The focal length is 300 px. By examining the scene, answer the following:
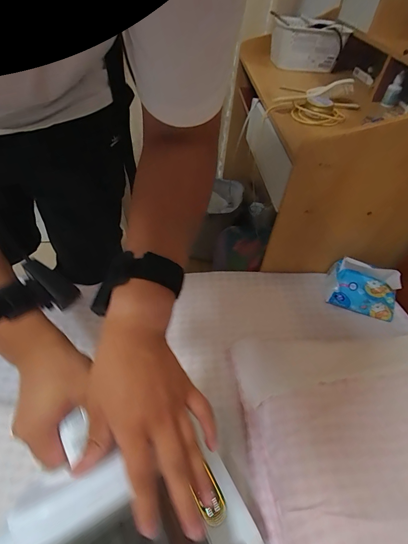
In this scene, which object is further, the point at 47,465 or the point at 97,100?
the point at 97,100

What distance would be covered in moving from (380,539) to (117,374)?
35.0 centimetres

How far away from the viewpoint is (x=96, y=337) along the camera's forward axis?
16.26 inches

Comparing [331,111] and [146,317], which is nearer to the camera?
[146,317]

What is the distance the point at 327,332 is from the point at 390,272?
0.166 m

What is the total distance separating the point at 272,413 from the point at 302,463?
72 mm

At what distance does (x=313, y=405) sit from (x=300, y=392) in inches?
1.00

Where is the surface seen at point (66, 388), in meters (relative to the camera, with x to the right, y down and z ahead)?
(-0.130, 0.110, 0.278)

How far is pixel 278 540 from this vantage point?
1.236 ft

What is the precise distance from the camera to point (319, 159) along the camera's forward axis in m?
0.487

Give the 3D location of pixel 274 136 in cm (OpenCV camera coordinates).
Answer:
(14.1, -26.9, 59.1)

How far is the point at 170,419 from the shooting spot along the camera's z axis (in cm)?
24.8

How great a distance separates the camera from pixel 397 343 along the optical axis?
487mm

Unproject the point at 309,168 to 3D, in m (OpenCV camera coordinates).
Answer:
(0.177, -0.173, 0.495)

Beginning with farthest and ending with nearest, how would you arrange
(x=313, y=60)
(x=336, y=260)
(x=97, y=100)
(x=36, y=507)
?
(x=313, y=60)
(x=336, y=260)
(x=97, y=100)
(x=36, y=507)

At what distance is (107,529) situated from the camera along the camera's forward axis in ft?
0.844

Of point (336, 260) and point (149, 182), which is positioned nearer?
point (149, 182)

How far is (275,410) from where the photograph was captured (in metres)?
0.429

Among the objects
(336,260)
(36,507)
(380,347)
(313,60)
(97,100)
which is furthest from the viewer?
(313,60)

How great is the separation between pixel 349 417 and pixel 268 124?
22.30 inches

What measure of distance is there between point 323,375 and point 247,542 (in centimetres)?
23.0

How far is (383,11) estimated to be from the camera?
28.84 inches

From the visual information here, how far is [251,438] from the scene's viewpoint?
447 mm
